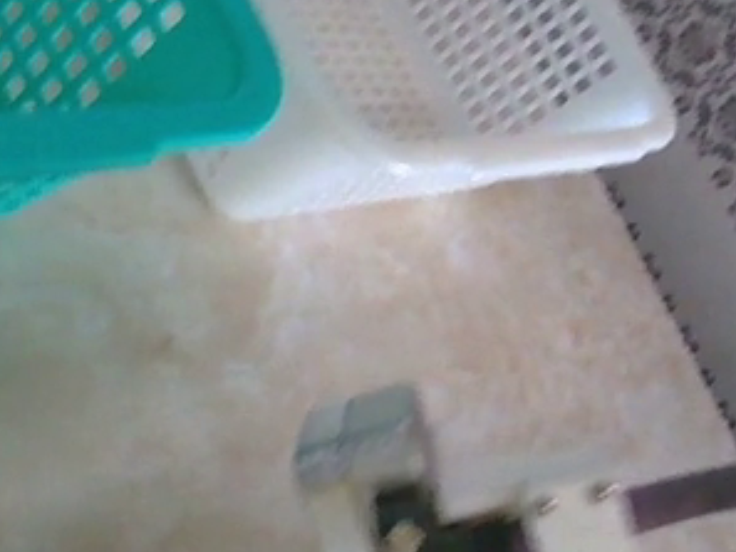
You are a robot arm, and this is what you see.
Is the spot at x=6, y=526 nearer the camera than the spot at x=308, y=384, or is it the reverse?
[1] the spot at x=308, y=384 [2] the spot at x=6, y=526

[2] the spot at x=6, y=526

How far do you reckon the spot at x=333, y=357 is from the spot at x=308, y=384?
[1] 1.1 cm [2] 0.6 cm [3] 0.3 cm [4] 2.2 cm

[4] 2.2 cm

Checking: how far is the spot at x=670, y=464 from my camera right now?
[1] 34.6 cm [2] 54.4 cm

[2] 54.4 cm

From the camera's point of view, how much farther is the spot at x=677, y=92 than the spot at x=177, y=258?
[1] 31.9 cm [2] 20.9 cm

[1] 31.9 cm

Looking at this photo, what's the depth of the spot at x=286, y=85?
[1] 30.7 cm [2] 7.6 cm [3] 15.3 cm

[1] 30.7 cm

